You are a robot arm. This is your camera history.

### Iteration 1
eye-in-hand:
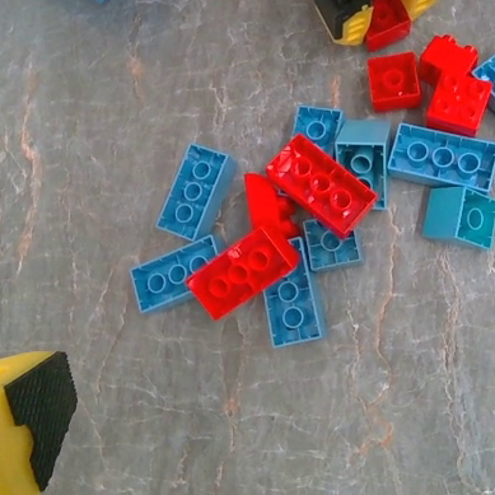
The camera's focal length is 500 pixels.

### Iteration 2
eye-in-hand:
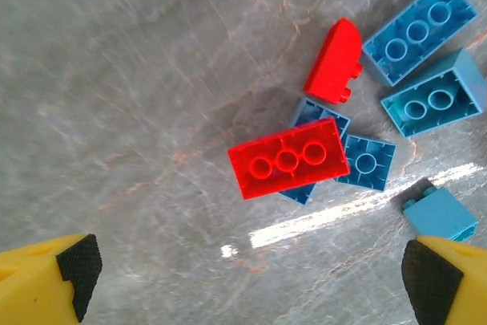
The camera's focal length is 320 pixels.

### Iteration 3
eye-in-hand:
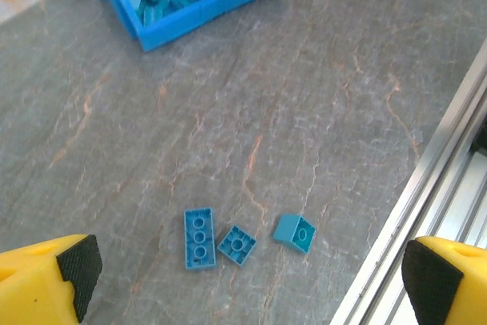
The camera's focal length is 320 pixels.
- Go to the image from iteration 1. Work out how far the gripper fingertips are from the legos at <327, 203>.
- The legos at <327, 203> is 21.2 cm away.
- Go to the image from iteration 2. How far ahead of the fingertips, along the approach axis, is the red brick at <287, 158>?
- 8.9 cm.
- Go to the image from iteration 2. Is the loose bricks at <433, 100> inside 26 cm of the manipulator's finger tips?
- yes
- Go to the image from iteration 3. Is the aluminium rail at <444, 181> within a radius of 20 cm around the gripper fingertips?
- no
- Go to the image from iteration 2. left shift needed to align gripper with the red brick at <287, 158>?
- no
